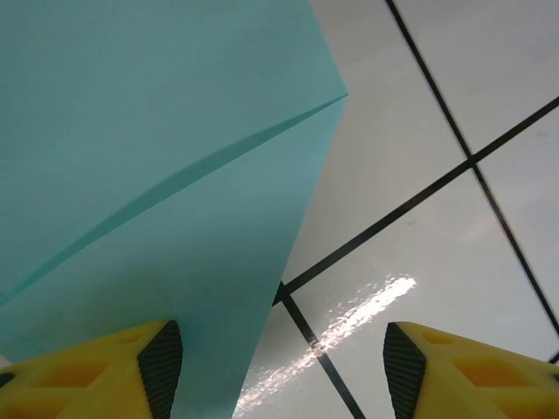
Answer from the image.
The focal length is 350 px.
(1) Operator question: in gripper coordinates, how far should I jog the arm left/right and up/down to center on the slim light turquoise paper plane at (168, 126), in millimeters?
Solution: 39 millimeters to the left and 46 millimeters up.
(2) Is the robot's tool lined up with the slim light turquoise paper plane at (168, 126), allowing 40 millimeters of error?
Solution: No
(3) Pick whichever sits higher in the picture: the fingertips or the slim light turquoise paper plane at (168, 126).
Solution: The slim light turquoise paper plane at (168, 126).
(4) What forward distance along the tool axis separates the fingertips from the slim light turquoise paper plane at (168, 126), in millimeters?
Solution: Roughly 50 millimeters.
